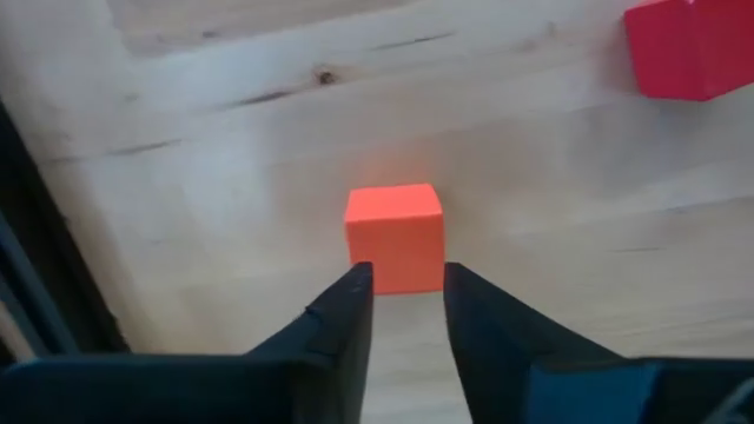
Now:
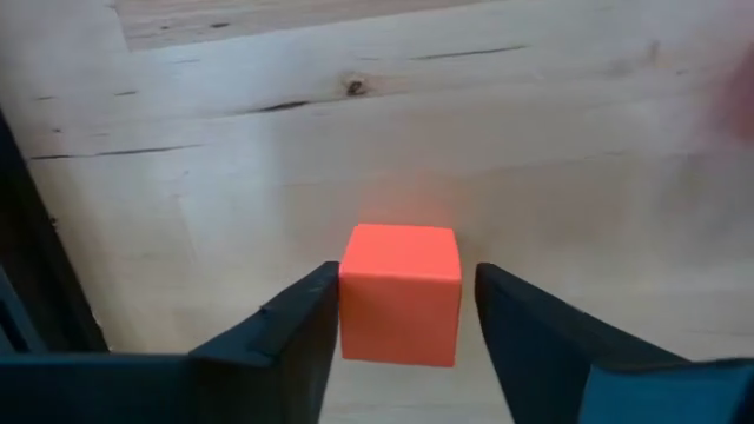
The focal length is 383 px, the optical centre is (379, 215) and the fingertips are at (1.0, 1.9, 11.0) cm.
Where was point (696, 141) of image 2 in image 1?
[591, 98]
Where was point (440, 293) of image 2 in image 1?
[426, 227]
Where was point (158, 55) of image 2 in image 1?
[157, 63]
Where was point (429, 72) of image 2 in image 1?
[384, 60]
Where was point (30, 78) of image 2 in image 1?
[39, 89]
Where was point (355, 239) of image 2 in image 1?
[352, 202]
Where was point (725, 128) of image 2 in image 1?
[610, 86]
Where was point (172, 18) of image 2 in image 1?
[167, 30]
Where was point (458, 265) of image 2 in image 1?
[439, 204]
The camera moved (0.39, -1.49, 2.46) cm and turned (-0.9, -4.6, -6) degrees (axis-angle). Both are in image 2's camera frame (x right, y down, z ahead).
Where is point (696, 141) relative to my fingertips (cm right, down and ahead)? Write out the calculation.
Match in image 1: (591, 98)
Lens distortion: small
Without the rotation = (591, 98) rotated by (0.9, 4.6, 6) degrees = (647, 111)
Shift in x = 647 - 696 = -49 px
Pixels from centre = 647 - 379 = 268 px
Depth = (focal length × move right - pixels from centre × move ahead) / shift = (383 × 0.39 - 268 × 2.46) / (-49) = (149.37 - 659.28) / (-49) = -509.91 / (-49) = 10.4 cm
Right of the camera = (x - centre x) × depth / focal length = (696 - 379) × 10.4 / 383 = 8.6 cm
Down from the camera = (y - centre y) × depth / focal length = (141 - 215) × 10.4 / 383 = -2.0 cm
Offset = (right, down, depth) - fingertips = (8.6, -2.0, 10.4) - (1.0, 1.9, 11.0) = (7.6, -3.9, -0.6) cm
Between the fingers? no
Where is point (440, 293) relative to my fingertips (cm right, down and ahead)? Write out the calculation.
Match in image 1: (426, 227)
Lens distortion: small
Without the rotation = (426, 227) rotated by (0.9, 4.6, 6) degrees = (456, 228)
Shift in y = 228 - 293 = -65 px
Pixels from centre = 228 - 215 = 13 px
Depth = (focal length × move down - pixels from centre × move ahead) / shift = (383 × (-1.49) - 13 × 2.46) / (-65) = (-570.67 - 31.98) / (-65) = -602.65 / (-65) = 9.3 cm
Right of the camera = (x - centre x) × depth / focal length = (440 - 379) × 9.3 / 383 = 1.5 cm
Down from the camera = (y - centre y) × depth / focal length = (293 - 215) × 9.3 / 383 = 1.9 cm
Offset = (right, down, depth) - fingertips = (1.5, 1.9, 9.3) - (1.0, 1.9, 11.0) = (0.5, 0.0, -1.7) cm
Between the fingers? yes
